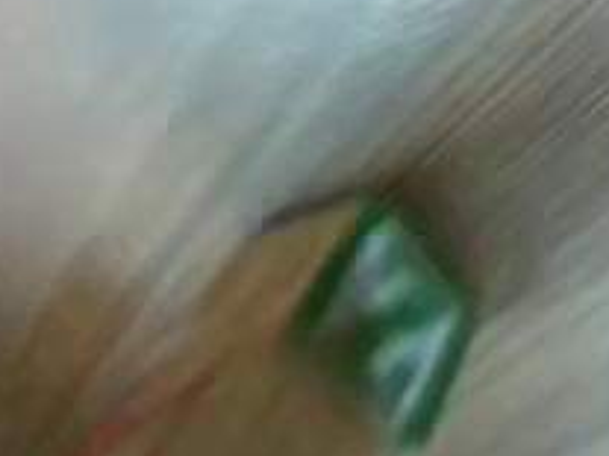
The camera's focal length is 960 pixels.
deeper object, the spot at (445, 33) vs the spot at (213, 201): The spot at (213, 201).
line length the spot at (266, 230) to the spot at (395, 254): 1in.
distance from camera to the spot at (254, 442): 5in.
more remote of the spot at (139, 177) and the spot at (395, 254): The spot at (139, 177).
the spot at (283, 142) range from camera: 6in.
the spot at (266, 230) range from camera: 6in.
the spot at (445, 33)–the spot at (213, 201) distance: 2in.
point-to-point distance the spot at (283, 142)–the spot at (254, 442): 2in.
